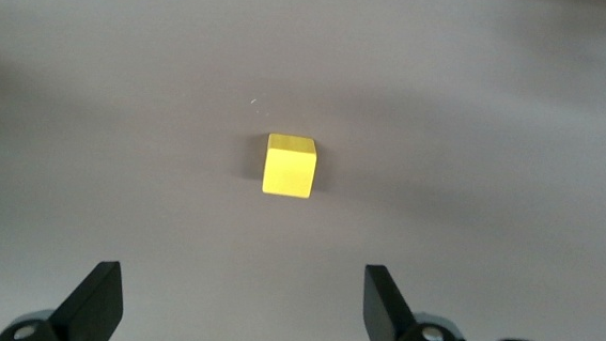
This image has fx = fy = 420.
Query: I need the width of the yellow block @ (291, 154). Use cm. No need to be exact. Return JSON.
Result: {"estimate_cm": 5}
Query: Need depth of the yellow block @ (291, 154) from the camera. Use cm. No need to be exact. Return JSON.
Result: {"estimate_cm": 41}
